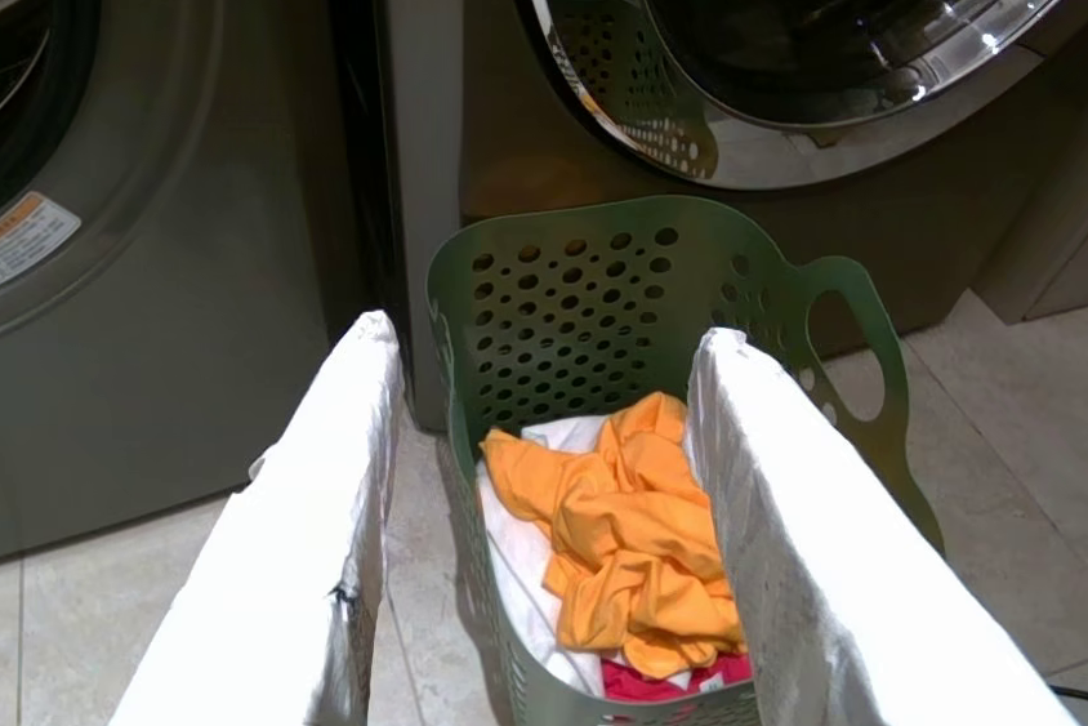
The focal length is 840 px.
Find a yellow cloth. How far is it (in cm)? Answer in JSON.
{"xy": [616, 502], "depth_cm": 63.4}
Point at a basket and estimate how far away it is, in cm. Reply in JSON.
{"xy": [582, 293], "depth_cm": 72.3}
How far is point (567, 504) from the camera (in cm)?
64.3
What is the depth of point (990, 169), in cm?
77.1
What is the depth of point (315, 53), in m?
0.545
